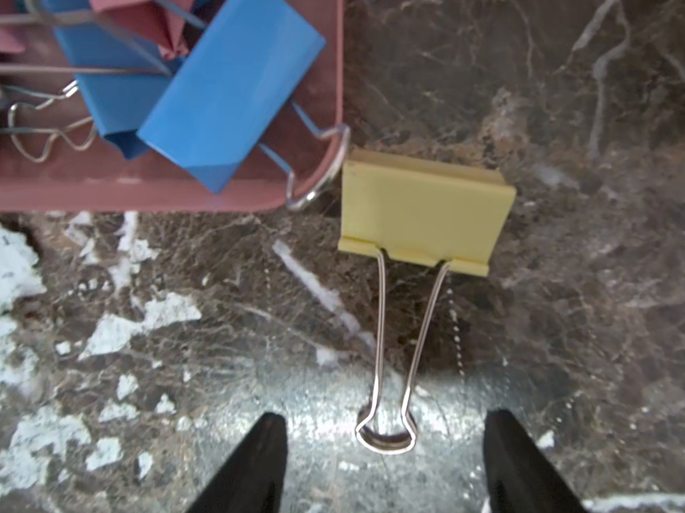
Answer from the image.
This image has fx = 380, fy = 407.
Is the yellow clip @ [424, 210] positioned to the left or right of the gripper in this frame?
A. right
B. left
A.
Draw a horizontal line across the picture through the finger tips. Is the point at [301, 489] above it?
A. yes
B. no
B.
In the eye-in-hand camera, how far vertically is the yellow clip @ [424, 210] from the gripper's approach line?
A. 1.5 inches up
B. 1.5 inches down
A.
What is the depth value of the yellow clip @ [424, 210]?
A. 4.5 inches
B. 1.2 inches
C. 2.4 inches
A.
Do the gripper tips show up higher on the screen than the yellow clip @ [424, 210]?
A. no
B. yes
A.
